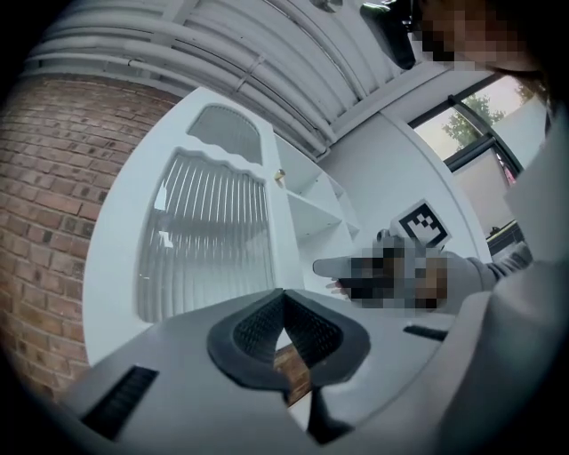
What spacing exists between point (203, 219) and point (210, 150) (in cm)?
13.7

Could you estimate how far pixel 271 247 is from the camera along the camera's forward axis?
0.23 meters

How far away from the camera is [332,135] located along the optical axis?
109.6cm

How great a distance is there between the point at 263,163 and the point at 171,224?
0.25 meters

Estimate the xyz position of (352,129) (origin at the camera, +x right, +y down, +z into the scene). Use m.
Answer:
(0.802, -1.154, 1.275)

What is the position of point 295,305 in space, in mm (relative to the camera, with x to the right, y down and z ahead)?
(8, 57, 89)

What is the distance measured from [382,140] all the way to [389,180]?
1.509 feet

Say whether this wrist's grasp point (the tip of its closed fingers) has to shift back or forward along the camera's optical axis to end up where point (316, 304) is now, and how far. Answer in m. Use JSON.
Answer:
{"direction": "back", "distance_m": 0.028}

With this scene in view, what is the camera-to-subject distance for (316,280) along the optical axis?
63.7cm

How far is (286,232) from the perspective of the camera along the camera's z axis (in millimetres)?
261

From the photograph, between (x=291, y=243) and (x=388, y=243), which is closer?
(x=388, y=243)

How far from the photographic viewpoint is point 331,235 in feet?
2.06

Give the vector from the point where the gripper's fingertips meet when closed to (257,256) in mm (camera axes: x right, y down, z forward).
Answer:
(-51, -6, 100)

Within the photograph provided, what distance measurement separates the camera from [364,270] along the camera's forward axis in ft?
0.51

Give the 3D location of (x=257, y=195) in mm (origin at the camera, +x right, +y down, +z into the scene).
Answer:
(-54, -62, 259)

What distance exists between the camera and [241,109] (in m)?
0.35

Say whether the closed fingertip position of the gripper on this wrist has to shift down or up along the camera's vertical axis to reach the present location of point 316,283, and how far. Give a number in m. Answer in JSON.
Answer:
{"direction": "down", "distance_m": 0.228}

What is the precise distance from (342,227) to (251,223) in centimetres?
49.4

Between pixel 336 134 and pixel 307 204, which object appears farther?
pixel 336 134

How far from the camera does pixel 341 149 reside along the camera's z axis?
53.46 inches

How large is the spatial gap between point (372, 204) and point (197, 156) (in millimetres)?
1261

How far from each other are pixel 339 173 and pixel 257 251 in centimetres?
143.9

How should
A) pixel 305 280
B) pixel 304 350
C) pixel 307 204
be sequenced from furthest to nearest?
pixel 305 280, pixel 307 204, pixel 304 350

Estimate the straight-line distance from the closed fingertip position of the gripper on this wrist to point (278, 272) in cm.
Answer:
10.1

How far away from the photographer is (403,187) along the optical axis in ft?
2.85

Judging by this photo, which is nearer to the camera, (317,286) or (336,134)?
(317,286)

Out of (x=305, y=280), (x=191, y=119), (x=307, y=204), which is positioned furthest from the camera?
(x=305, y=280)
